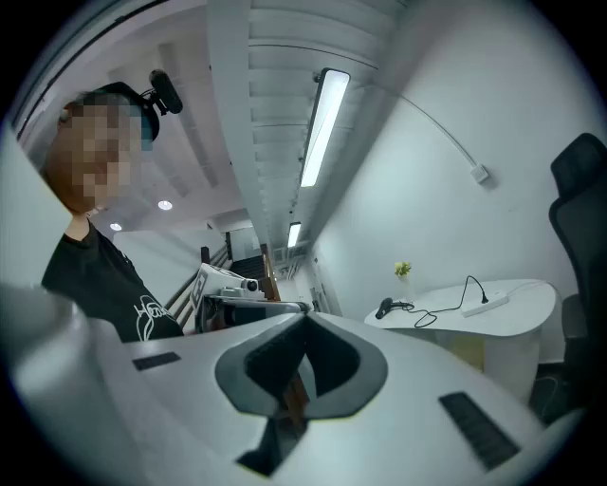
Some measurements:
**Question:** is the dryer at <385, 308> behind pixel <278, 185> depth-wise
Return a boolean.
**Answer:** false

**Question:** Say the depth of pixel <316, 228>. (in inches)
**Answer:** 137.3 inches

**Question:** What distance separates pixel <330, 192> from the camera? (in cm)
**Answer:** 241.6 centimetres

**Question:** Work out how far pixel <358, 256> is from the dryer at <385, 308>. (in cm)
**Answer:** 111.7 centimetres

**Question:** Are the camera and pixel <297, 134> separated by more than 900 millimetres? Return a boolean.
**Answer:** true

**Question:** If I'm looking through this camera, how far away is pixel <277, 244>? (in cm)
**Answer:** 414.2 centimetres

